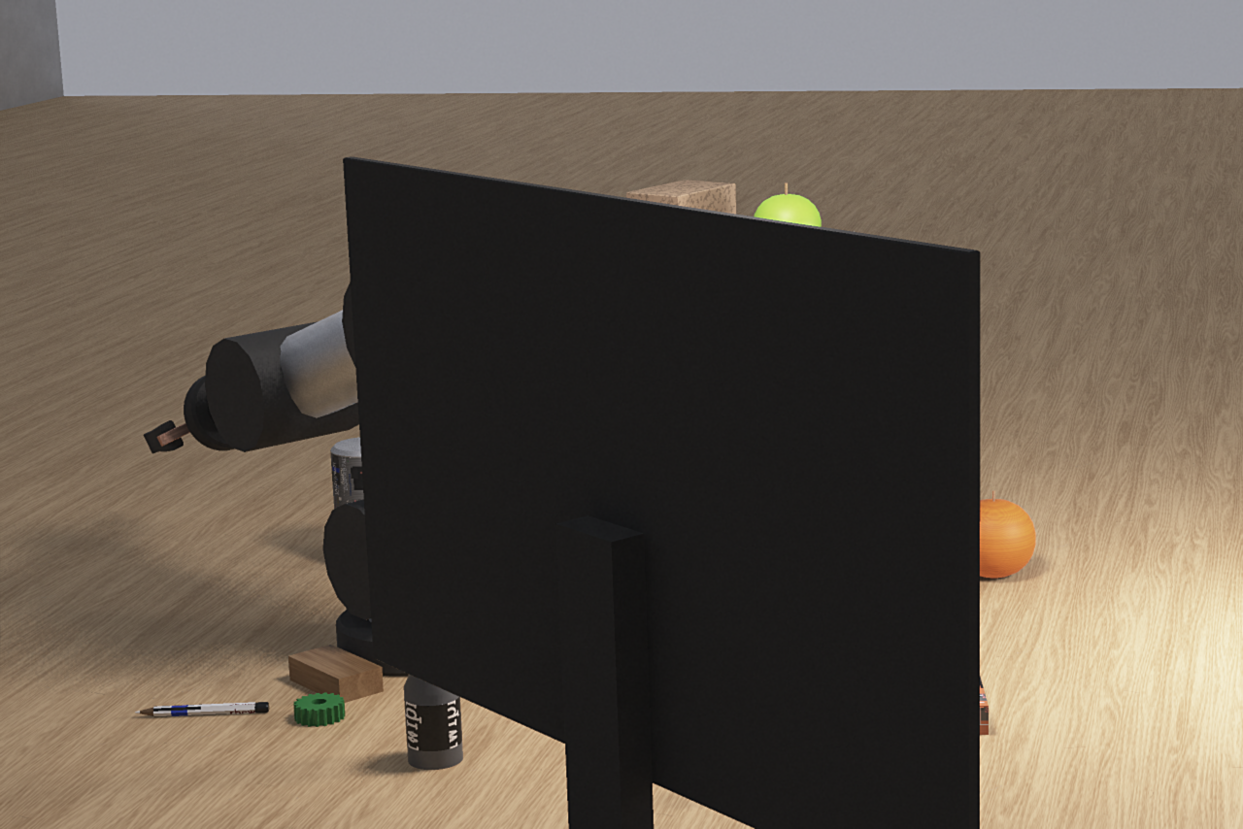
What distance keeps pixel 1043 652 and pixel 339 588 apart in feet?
1.987

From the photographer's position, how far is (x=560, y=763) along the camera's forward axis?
181.7cm

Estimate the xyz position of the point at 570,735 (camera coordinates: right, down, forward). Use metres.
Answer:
(-0.032, 0.199, 1.478)

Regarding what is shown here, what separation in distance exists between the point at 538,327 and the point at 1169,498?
3.878 ft

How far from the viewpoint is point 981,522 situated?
2199 millimetres

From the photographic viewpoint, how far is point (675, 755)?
1440 mm

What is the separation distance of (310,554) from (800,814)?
1.108 m

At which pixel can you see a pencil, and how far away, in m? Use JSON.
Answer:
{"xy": [206, 710], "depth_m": 1.941}

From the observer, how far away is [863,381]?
1.252 meters

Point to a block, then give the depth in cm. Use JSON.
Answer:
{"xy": [336, 673], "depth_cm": 196.9}

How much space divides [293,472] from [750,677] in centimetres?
140.4

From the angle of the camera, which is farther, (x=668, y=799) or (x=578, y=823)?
(x=668, y=799)

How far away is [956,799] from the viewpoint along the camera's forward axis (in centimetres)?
125.1

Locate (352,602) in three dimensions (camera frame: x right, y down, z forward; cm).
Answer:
(-23.0, 16.1, 204.0)

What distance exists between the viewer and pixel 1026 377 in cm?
303.9

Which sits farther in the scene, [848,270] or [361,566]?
[361,566]

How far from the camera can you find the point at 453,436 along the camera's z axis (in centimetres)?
157.3

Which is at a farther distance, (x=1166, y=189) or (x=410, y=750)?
(x=1166, y=189)

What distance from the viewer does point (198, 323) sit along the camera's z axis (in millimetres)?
3574
